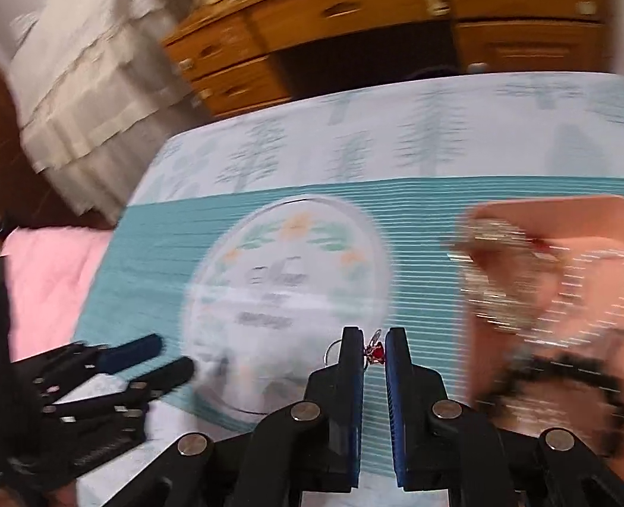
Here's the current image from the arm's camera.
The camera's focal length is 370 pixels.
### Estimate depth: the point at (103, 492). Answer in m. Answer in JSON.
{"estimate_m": 0.268}

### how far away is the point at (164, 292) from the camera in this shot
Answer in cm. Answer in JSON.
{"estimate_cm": 36.5}

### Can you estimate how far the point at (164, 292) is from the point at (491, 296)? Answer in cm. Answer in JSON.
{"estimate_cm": 31.6}

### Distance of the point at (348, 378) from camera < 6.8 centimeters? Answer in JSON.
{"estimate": false}

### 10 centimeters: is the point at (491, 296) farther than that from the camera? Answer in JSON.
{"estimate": true}

